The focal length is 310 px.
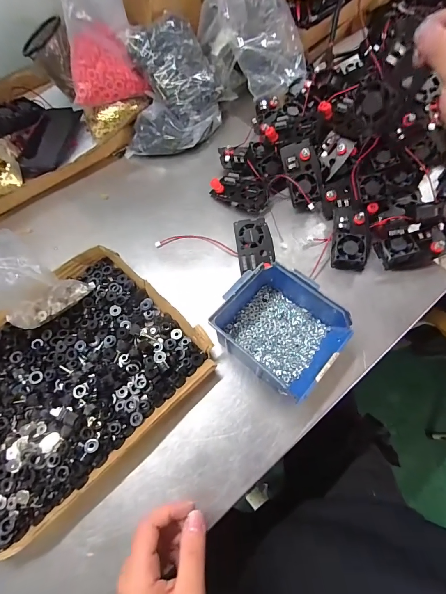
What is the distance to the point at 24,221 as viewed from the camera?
499 millimetres

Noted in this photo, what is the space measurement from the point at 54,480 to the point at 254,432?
0.745 feet

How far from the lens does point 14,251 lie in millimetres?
343

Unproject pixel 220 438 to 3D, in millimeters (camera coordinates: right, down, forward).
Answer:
(-3, 167, 364)

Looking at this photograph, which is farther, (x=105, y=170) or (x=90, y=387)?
(x=105, y=170)

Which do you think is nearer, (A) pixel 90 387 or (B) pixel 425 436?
(A) pixel 90 387

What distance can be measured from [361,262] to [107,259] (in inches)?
14.58

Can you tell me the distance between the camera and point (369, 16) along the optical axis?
763 mm

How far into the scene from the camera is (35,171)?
516mm

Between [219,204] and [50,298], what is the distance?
0.973 ft

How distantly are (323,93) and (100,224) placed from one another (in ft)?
1.50

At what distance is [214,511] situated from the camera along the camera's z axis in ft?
1.09

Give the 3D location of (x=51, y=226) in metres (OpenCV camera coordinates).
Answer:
(-0.278, -0.114, 0.500)

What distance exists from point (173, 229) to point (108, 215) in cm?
11.1

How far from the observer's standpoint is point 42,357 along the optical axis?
1.300 feet

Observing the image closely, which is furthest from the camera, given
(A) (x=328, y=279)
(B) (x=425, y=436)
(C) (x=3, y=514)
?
(B) (x=425, y=436)

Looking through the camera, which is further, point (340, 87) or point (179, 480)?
point (340, 87)

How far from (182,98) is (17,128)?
295mm

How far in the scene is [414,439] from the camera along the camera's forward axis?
3.423ft

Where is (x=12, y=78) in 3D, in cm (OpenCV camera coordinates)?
(-39.3, -40.8, 57.7)

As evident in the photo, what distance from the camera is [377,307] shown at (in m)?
0.44

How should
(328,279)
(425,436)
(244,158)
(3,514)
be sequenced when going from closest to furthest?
(3,514) → (328,279) → (244,158) → (425,436)

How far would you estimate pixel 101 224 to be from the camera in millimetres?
504
